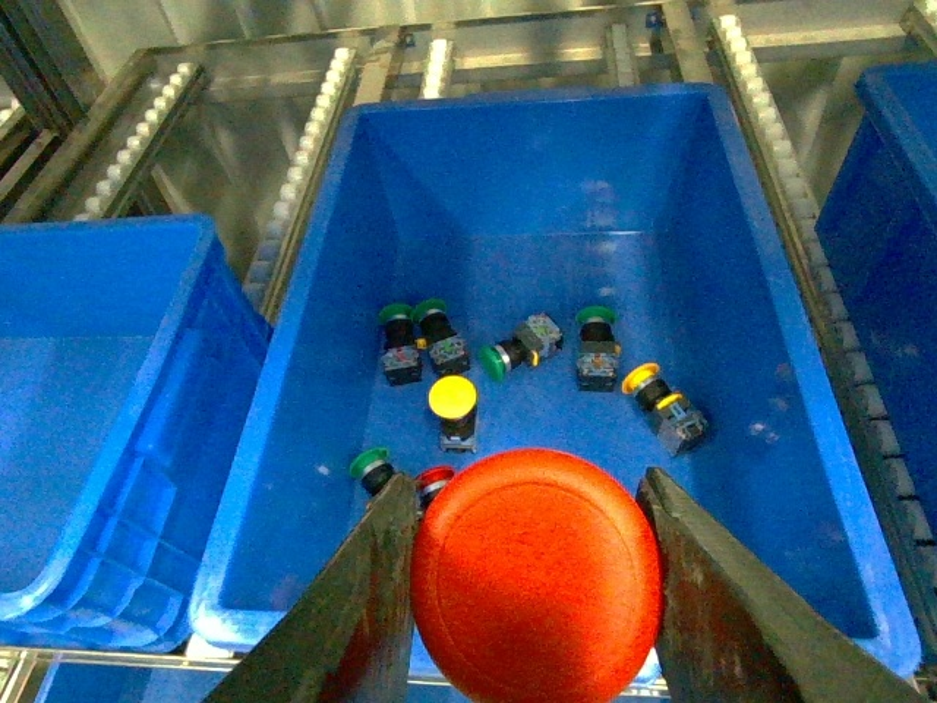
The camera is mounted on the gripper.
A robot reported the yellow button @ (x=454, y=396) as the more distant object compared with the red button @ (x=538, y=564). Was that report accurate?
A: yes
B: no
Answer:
A
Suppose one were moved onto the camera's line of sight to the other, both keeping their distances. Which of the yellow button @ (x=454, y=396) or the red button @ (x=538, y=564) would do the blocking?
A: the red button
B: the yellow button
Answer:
A
